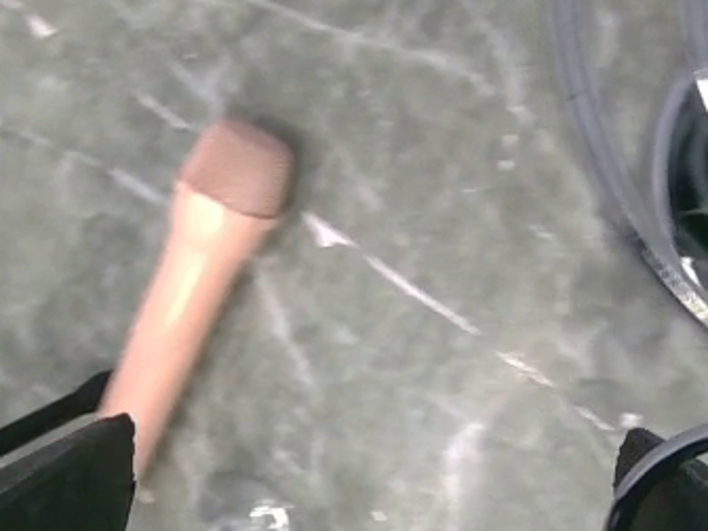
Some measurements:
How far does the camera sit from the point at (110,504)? 13.7 centimetres
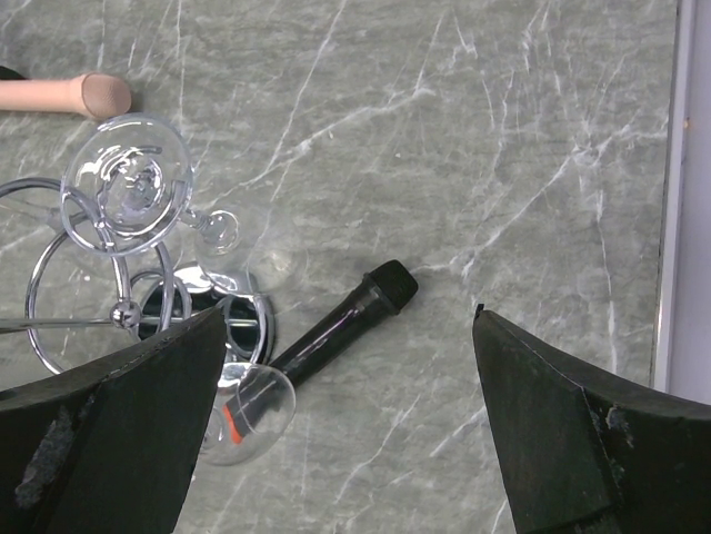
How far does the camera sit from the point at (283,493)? 42.8 centimetres
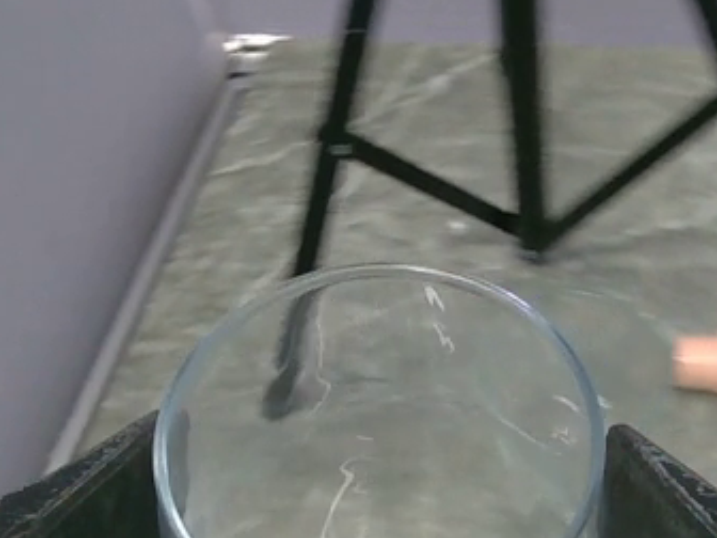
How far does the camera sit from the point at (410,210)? 50.1 centimetres
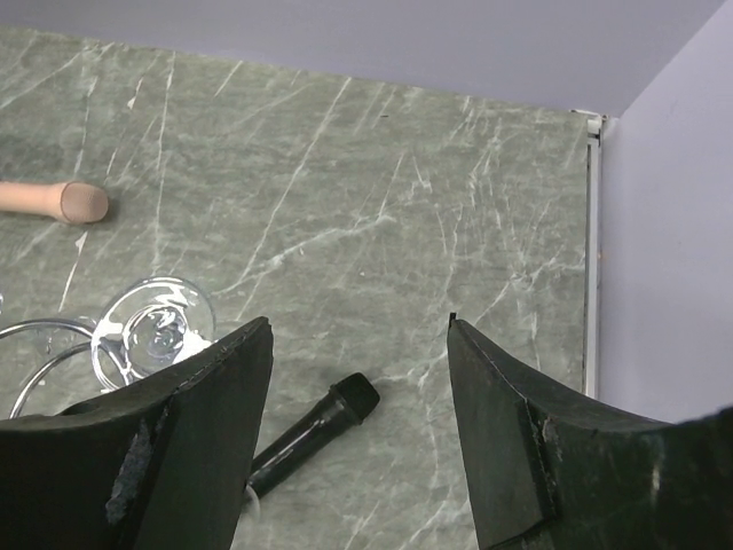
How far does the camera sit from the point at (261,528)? 45.2 centimetres
